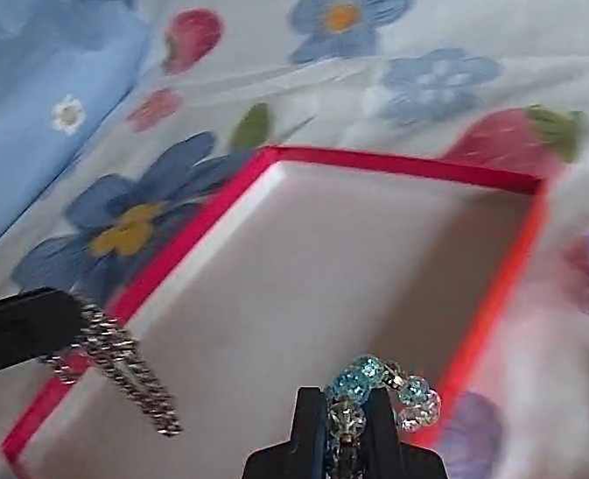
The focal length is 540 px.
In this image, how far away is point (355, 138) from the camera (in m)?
0.449

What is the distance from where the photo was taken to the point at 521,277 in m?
0.266

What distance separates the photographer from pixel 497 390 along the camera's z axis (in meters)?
0.218

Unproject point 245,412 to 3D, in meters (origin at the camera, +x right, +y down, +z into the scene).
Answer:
(-0.025, 0.086, 0.259)

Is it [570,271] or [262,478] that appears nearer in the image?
[262,478]

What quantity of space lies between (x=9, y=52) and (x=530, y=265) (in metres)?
0.747

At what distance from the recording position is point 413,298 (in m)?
0.270

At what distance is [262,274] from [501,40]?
0.314 metres

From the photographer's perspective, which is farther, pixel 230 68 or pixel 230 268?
pixel 230 68

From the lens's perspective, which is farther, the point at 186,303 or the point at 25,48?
the point at 25,48

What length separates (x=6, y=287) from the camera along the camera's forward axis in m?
0.484

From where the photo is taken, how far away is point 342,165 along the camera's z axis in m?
0.359

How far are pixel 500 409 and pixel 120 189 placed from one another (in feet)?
1.474

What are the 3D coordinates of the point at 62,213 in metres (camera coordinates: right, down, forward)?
(-0.255, -0.030, 0.553)

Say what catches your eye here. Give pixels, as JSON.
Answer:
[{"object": "chain", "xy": [135, 372]}]

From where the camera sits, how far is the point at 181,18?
2.252 feet

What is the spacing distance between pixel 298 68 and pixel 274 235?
273 millimetres

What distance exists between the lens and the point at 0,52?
684 mm
